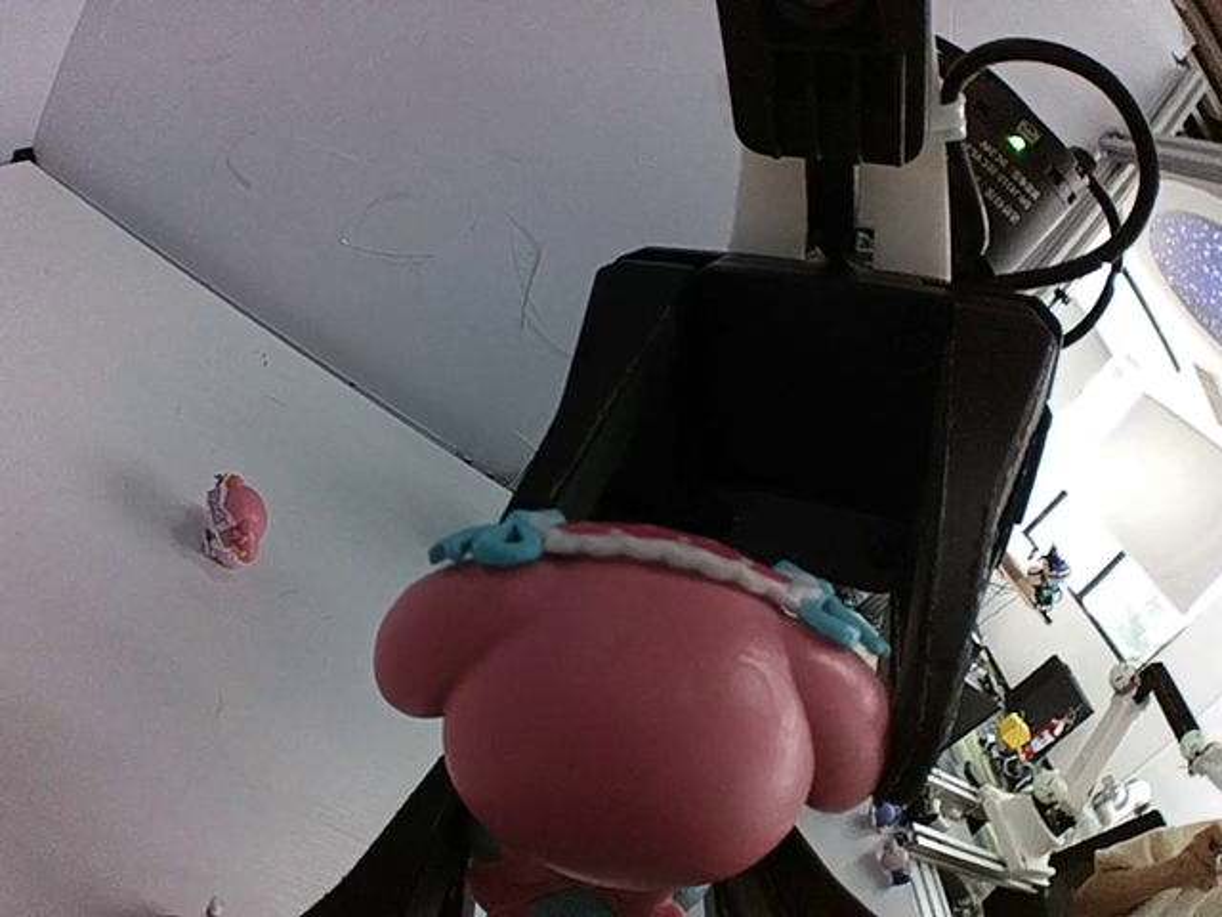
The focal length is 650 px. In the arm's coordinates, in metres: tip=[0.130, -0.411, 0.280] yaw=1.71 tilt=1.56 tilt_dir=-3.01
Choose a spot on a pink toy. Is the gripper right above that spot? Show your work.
Pink toy: pixel (631, 715)
Going straight down, the gripper lands at: (590, 783)
Offset right in the picture ≈ -0.017 m, ignoring height (the point only appears right of the landing spot because of the viewpoint)
Offset up in the picture ≈ -0.015 m, ignoring height (the point only appears above the landing spot because of the viewpoint)
Picture right, in the arm's axes = (cos(yaw), sin(yaw)) = (cos(1.71), sin(1.71)) = (-0.139, 0.990)
Picture up, in the arm's axes = (-sin(yaw), cos(yaw)) = (-0.990, -0.139)
Move = offset right × picture right + offset up × picture up = -0.017 × (-0.139, 0.990) + (-0.015) × (-0.990, -0.139) = (0.017, -0.015) m
Target = tip + move = (0.130, -0.411) + (0.017, -0.015) = (0.147, -0.426) m
Length of the move = √(0.017² + (-0.015)²) = 0.023 m
Lined up (within 0.02 m)? 0.023 ≥ 0.02, so no
